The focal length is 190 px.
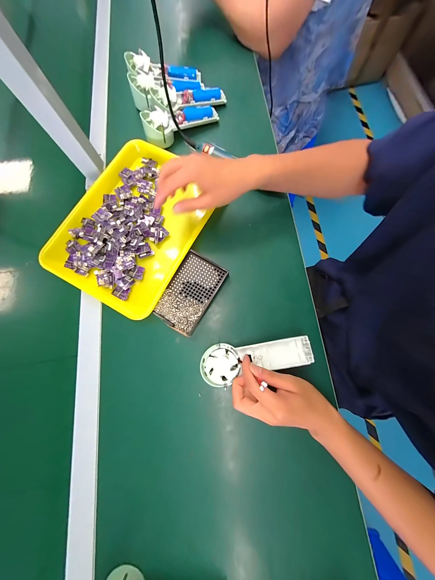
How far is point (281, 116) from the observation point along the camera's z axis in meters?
0.690

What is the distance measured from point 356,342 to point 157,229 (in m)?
0.437

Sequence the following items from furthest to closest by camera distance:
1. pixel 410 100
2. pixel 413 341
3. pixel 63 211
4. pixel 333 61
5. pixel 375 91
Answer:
pixel 375 91
pixel 410 100
pixel 63 211
pixel 333 61
pixel 413 341

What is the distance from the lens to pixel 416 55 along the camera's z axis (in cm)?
124.3

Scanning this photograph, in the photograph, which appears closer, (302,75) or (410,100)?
(302,75)

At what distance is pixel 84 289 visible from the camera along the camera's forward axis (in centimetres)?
33.9

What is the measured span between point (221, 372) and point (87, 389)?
22.5cm

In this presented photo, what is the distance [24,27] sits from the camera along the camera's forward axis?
1318 mm

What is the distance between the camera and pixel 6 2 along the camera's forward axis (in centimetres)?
119.6

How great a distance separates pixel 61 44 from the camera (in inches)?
58.75

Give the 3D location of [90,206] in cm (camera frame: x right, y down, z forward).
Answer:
(-26.5, -17.6, 39.3)

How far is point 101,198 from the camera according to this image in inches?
15.80

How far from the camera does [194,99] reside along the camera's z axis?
434mm

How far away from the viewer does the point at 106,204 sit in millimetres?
380

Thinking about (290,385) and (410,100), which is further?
(410,100)

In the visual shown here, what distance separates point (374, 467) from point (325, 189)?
16.70 inches

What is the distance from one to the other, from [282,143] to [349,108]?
1059 mm

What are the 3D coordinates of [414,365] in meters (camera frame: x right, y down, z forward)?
(0.263, 0.101, 0.250)

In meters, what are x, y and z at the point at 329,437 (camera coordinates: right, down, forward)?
(0.154, 0.202, 0.258)

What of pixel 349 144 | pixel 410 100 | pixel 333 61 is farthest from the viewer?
pixel 410 100

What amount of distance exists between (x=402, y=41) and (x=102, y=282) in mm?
2229

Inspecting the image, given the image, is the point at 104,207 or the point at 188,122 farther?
the point at 188,122

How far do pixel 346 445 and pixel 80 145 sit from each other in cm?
65.6
